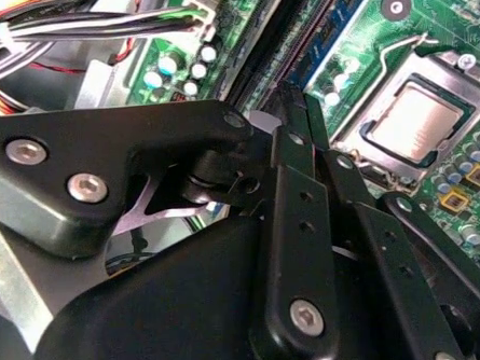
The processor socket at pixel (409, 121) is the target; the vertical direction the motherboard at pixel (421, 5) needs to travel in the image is down.
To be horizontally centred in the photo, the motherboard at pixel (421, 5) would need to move left.
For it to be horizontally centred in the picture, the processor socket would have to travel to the left.
